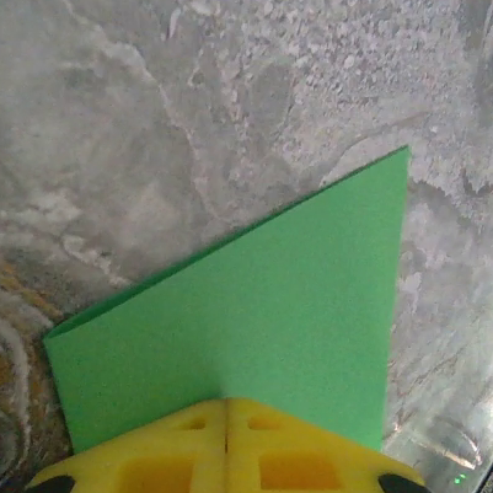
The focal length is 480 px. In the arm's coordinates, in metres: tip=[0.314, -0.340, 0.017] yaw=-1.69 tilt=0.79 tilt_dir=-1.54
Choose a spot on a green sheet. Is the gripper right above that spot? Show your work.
Green sheet: pixel (277, 317)
Spot straight below the gripper: (218, 424)
Error right in the picture: about 0.016 m
Error up in the picture: about 0.018 m
Picture right, in the arm's axes = (cos(yaw), sin(yaw)) = (cos(-1.69), sin(-1.69)) = (-0.119, -0.993)
Picture up, in the arm's axes = (-sin(yaw), cos(yaw)) = (0.993, -0.119)
Move = error right * picture right + error up * picture up = 0.016 * (-0.119, -0.993) + 0.018 * (0.993, -0.119) = (0.016, -0.018) m
Goal = tip + move = (0.314, -0.340) + (0.016, -0.018) = (0.330, -0.358) m
Length of the move = sqrt(0.016^2 + (-0.018)^2) = 0.024 m
Lined up (within 0.02 m)? 0.024 >= 0.02, so no
